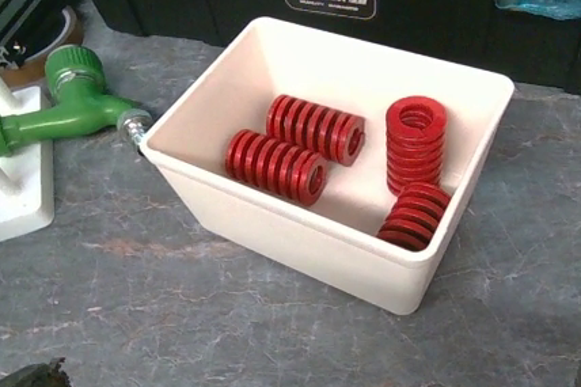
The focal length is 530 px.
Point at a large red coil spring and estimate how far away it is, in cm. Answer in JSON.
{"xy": [289, 171], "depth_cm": 27.8}
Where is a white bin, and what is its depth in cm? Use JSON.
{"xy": [326, 241], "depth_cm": 21.9}
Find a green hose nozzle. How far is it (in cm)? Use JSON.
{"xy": [84, 110], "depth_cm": 33.7}
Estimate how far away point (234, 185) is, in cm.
22.4
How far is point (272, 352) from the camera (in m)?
0.25
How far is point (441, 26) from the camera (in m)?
0.31
